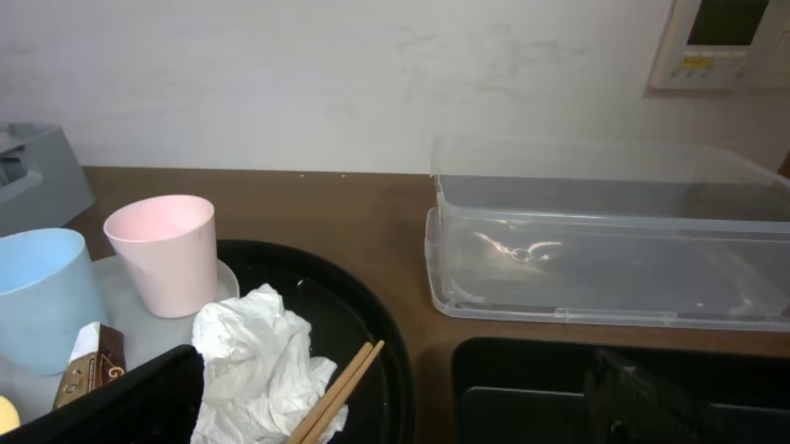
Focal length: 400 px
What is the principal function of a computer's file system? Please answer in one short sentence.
A file system organises how data is stored on and retrieved from a storage device.
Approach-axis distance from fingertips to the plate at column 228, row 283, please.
23.2cm.
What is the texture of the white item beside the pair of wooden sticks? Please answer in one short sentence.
The white item has a crumpled, heavily creased texture.
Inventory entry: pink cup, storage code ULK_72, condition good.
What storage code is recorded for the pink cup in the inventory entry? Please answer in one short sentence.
The recorded storage code is ULK_72.
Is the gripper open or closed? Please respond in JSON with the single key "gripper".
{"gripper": "open"}
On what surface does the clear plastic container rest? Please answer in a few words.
A brown tabletop
